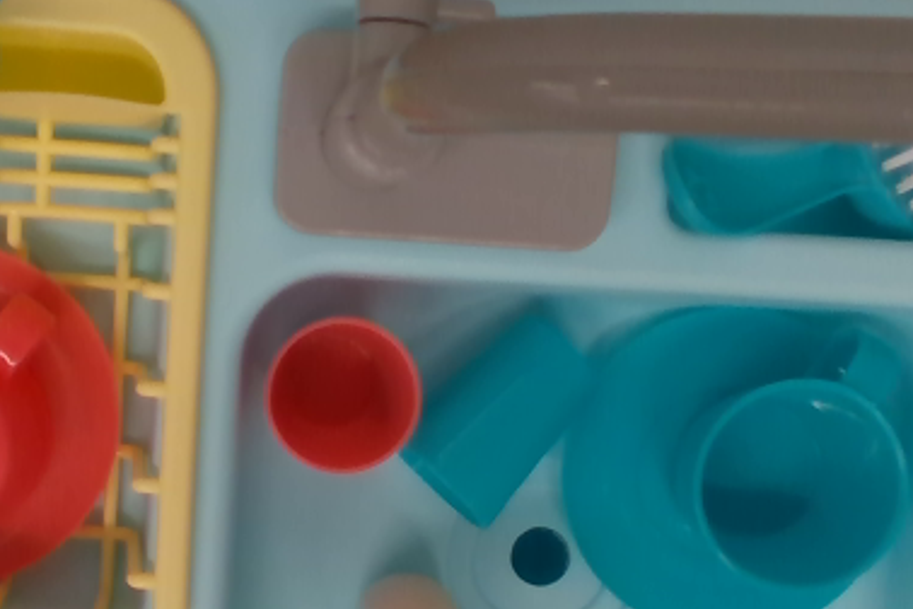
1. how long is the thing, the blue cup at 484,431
5.8 centimetres
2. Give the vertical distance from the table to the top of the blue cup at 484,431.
6.3 centimetres
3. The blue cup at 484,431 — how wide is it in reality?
3.4 centimetres
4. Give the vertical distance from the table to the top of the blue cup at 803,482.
8.2 centimetres
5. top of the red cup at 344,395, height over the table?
7.5 centimetres
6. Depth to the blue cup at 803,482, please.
44.1 centimetres
